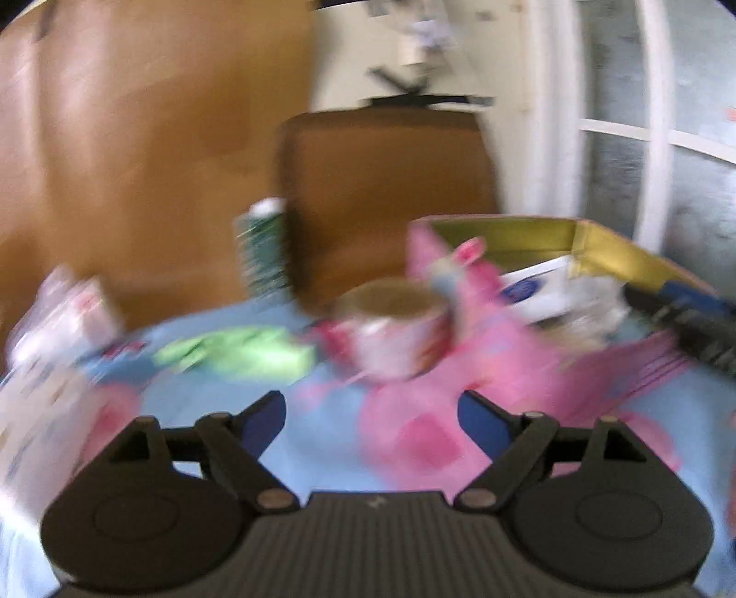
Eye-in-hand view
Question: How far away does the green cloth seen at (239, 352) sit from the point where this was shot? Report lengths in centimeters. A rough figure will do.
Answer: The camera is 28 cm from the green cloth seen at (239, 352).

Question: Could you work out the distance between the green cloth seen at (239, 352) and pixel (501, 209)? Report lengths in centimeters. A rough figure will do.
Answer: About 45 cm.

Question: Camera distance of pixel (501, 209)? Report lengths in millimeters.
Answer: Somewhere near 520 mm.

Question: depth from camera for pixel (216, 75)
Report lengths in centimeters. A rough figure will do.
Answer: Somewhere near 29 cm.

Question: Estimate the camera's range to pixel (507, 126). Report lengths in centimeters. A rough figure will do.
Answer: Close to 48 cm.

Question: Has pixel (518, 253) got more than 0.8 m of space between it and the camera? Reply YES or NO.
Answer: NO

